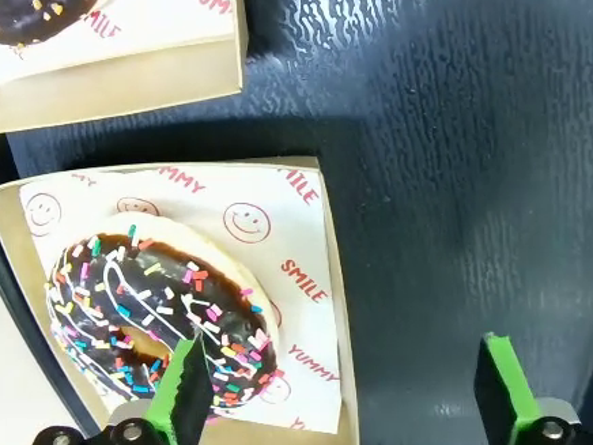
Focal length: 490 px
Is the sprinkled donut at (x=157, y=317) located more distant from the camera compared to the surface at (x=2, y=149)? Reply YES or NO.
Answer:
NO
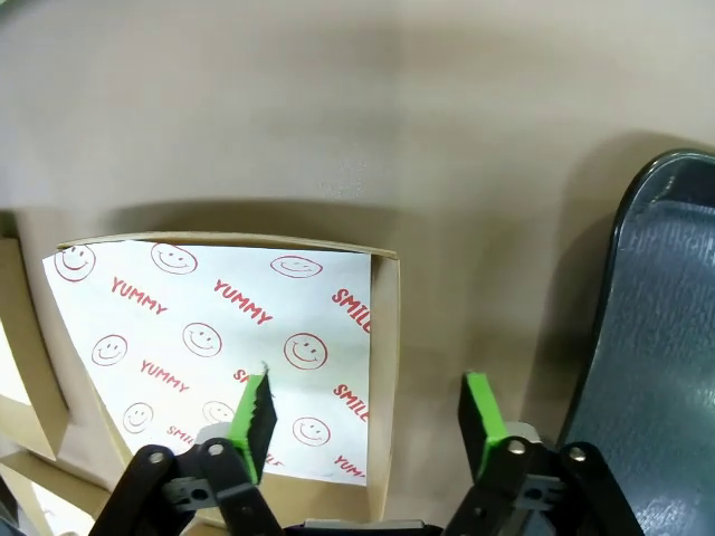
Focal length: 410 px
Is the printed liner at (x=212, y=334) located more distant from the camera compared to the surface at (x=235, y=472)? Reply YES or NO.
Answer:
YES
